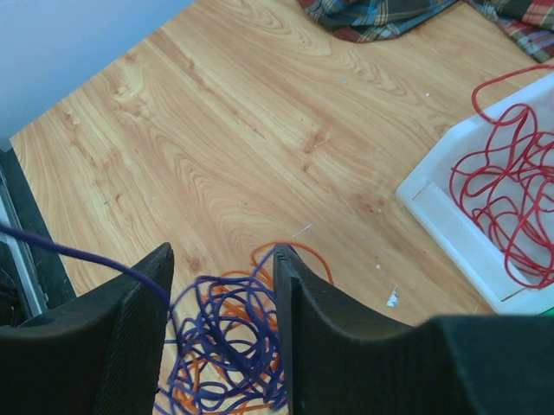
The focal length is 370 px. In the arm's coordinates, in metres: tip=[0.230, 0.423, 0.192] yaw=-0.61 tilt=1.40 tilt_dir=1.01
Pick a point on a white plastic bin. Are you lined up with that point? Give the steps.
White plastic bin: at (478, 257)
Going straight down, the gripper lands at: (290, 337)
Error right in the picture ≈ 0.136 m
Error up in the picture ≈ 0.038 m
Picture right, in the arm's axes = (cos(yaw), sin(yaw)) = (cos(-0.61), sin(-0.61)) = (0.820, -0.573)
Picture up, in the arm's axes = (-sin(yaw), cos(yaw)) = (0.573, 0.820)
Move = error right × picture right + error up × picture up = 0.136 × (0.820, -0.573) + 0.038 × (0.573, 0.820) = (0.133, -0.047) m
Target = tip + move = (0.230, 0.423) + (0.133, -0.047) = (0.363, 0.376) m
Length of the move = √(0.133² + (-0.047)²) = 0.141 m
Lined up (within 0.02 m)? 0.141 ≥ 0.02, so no
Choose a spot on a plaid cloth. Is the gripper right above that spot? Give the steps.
Plaid cloth: at (549, 26)
Going straight down, the gripper lands at: (290, 337)
Error right in the picture ≈ 0.266 m
Error up in the picture ≈ 0.264 m
Picture right, in the arm's axes = (cos(yaw), sin(yaw)) = (cos(-0.61), sin(-0.61)) = (0.820, -0.573)
Picture up, in the arm's axes = (-sin(yaw), cos(yaw)) = (0.573, 0.820)
Move = error right × picture right + error up × picture up = 0.266 × (0.820, -0.573) + 0.264 × (0.573, 0.820) = (0.369, 0.064) m
Target = tip + move = (0.230, 0.423) + (0.369, 0.064) = (0.599, 0.487) m
Length of the move = √(0.369² + 0.064²) = 0.375 m
Lined up (within 0.02 m)? 0.375 ≥ 0.02, so no
